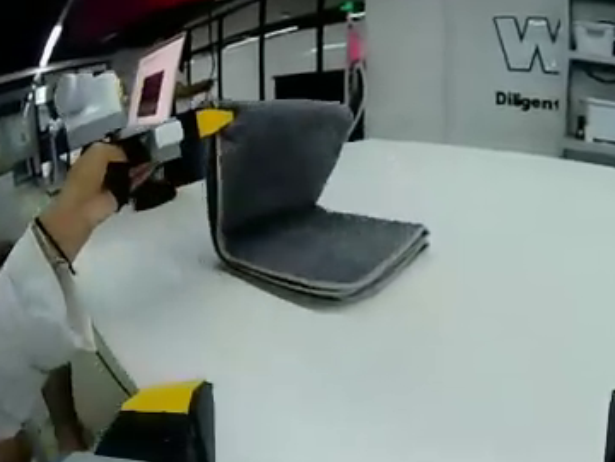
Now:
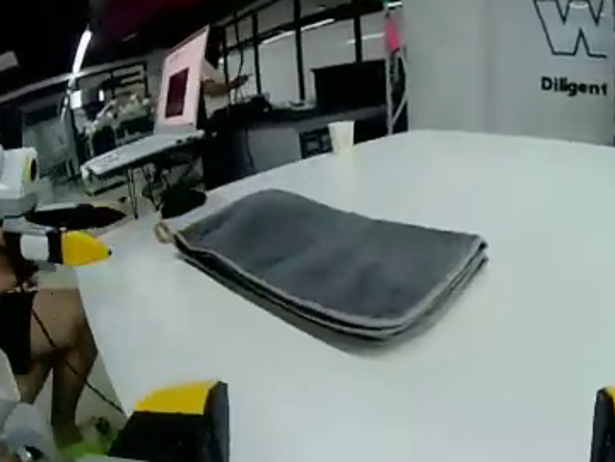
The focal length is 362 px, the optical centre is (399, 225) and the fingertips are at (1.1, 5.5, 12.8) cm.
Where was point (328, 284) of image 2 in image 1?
[290, 257]
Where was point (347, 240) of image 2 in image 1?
[308, 226]
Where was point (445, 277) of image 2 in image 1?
[391, 255]
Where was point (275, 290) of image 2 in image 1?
[242, 262]
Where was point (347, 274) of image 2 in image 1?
[307, 251]
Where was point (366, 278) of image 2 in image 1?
[323, 254]
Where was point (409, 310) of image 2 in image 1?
[359, 277]
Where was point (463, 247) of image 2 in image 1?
[408, 233]
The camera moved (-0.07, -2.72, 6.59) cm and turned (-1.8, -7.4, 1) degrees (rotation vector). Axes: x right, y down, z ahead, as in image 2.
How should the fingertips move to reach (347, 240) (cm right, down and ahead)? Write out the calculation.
Match in image 1: (308, 226)
Lens distortion: small
Corrected for the turn = (308, 226) rotated by (1.8, 7.4, -1) degrees = (356, 216)
Parallax in y = 216 - 240 = -24 px
Pixels from centre = 216 - 225 = -9 px
Depth = (focal length · move down - pixels from centre · move ahead) / parallax = (362 · (-2.72) - (-9) · 6.59) / (-24) = (-984.64 - (-59.31)) / (-24) = -925.33 / (-24) = 38.6 cm
Right of the camera = (x - centre x) · depth / focal length = (347 - 399) · 38.6 / 362 = -5.5 cm
Down from the camera = (y - centre y) · depth / focal length = (240 - 225) · 38.6 / 362 = 1.6 cm
From the fingertips = (right, down, depth) - fingertips = (-5.5, 1.6, 38.6) - (1.1, 5.5, 12.8) = (-6.6, -3.9, 25.8) cm
Would closing now pinch that exact spot? no
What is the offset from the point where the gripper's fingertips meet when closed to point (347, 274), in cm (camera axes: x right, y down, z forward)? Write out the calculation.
Match in image 1: (307, 251)
Lens distortion: small
Corrected for the turn = (307, 251) rotated by (1.8, 7.4, -1) degrees = (356, 240)
Parallax in y = 240 - 274 = -34 px
Pixels from centre = 240 - 225 = 15 px
Depth = (focal length · move down - pixels from centre · move ahead) / parallax = (362 · (-2.72) - 15 · 6.59) / (-34) = (-984.64 - 98.85) / (-34) = -1083.49 / (-34) = 31.9 cm
Right of the camera = (x - centre x) · depth / focal length = (347 - 399) · 31.9 / 362 = -4.6 cm
Down from the camera = (y - centre y) · depth / focal length = (274 - 225) · 31.9 / 362 = 4.3 cm
From the fingertips = (right, down, depth) - fingertips = (-4.6, 4.3, 31.9) - (1.1, 5.5, 12.8) = (-5.7, -1.2, 19.1) cm
Would closing now pinch that exact spot? no
